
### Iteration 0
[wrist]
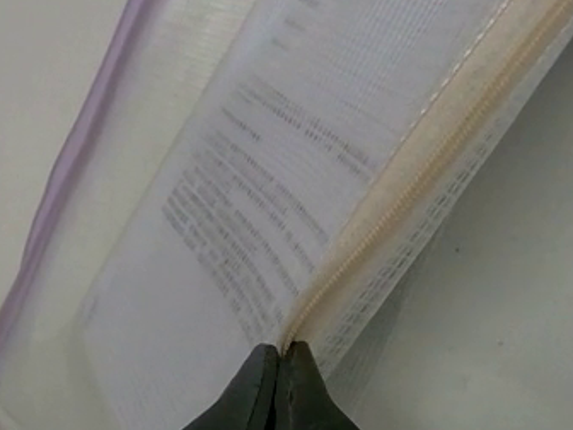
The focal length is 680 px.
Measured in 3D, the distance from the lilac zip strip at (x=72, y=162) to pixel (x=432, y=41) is 238 millimetres.
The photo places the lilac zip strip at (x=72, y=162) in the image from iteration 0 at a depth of 392 millimetres.
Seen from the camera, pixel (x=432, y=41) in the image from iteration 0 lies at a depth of 229 millimetres.

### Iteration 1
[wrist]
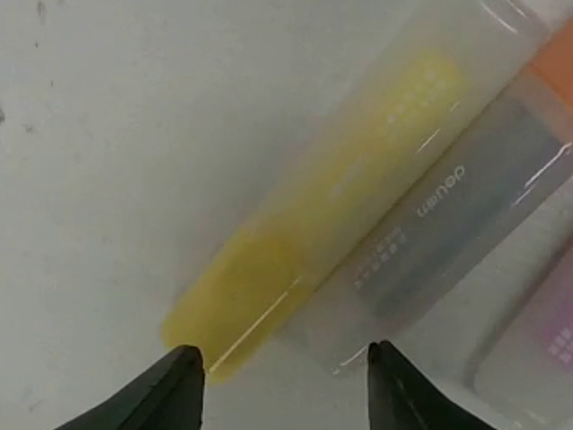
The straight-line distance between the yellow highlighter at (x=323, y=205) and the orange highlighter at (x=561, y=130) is 53 millimetres.
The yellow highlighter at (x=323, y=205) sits 155 millimetres from the camera.
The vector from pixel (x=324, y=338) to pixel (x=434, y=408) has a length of 76 millimetres.
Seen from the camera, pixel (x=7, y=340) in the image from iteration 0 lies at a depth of 396 millimetres.
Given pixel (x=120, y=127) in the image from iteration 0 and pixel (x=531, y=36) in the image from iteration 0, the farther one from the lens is pixel (x=120, y=127) in the image from iteration 0.

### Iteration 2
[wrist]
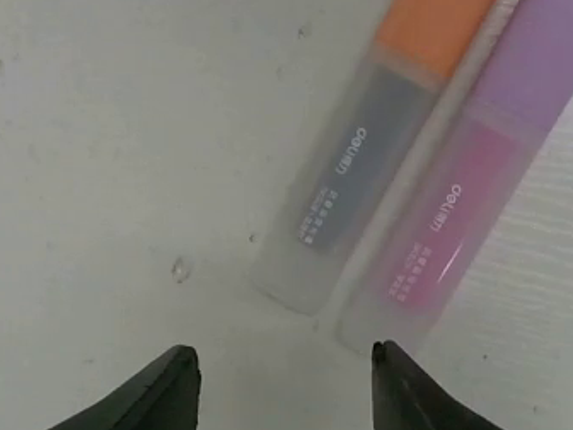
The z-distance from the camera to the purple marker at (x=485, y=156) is 176 millimetres.
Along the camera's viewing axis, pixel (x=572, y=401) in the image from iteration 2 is 190 millimetres out.
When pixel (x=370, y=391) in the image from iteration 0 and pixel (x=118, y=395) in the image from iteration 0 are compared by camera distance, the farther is pixel (x=118, y=395) in the image from iteration 0.
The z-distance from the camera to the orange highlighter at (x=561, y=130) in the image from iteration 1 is 130 millimetres.
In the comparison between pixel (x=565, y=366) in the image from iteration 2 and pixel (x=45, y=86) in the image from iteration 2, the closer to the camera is pixel (x=565, y=366) in the image from iteration 2.
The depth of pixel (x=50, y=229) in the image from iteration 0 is 392 millimetres.
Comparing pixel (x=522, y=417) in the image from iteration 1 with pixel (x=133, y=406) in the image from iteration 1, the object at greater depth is pixel (x=522, y=417) in the image from iteration 1.
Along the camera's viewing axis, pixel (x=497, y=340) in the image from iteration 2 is 195 millimetres out.
